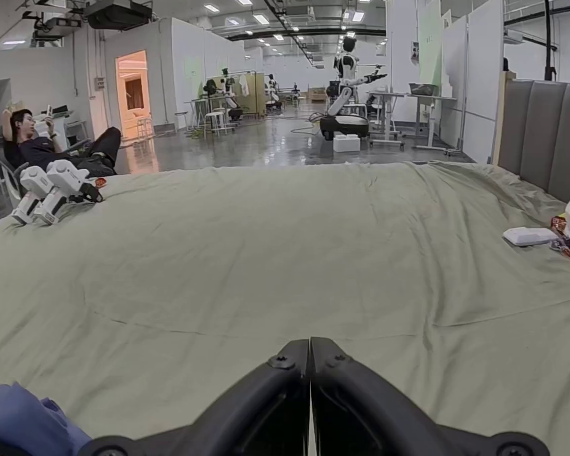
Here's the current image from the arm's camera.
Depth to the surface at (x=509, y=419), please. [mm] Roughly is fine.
172
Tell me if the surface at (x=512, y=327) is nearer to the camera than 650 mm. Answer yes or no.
Yes
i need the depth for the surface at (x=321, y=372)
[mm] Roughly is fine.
77
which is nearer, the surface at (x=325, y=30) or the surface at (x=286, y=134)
surface at (x=286, y=134)
